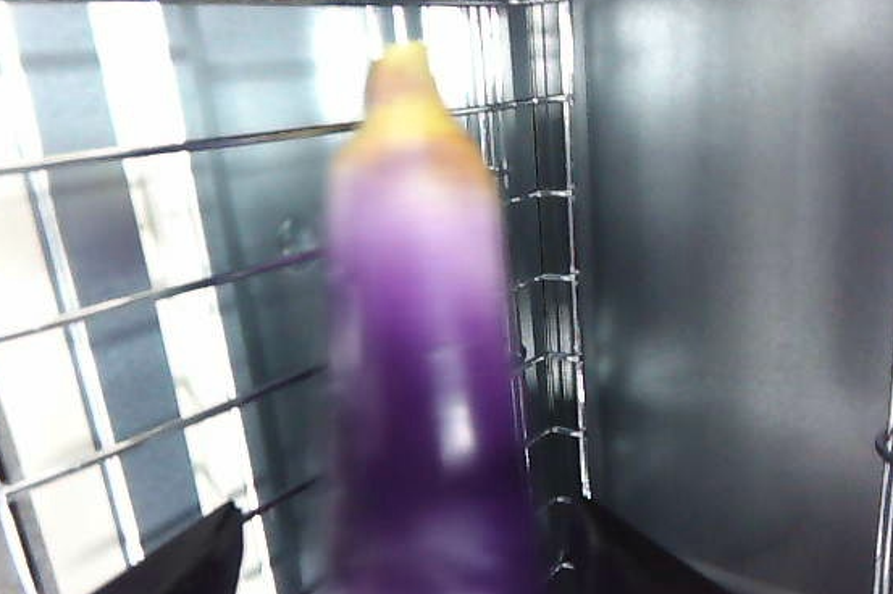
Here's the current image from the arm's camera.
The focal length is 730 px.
(1) need to line up on the blurred eggplant seen at (433,447), how much each way
Solution: Right 5 mm, then up 3 mm
(2) In gripper-forward terms, how far away is the blurred eggplant seen at (433,447) from the tips?
Solution: 21 mm
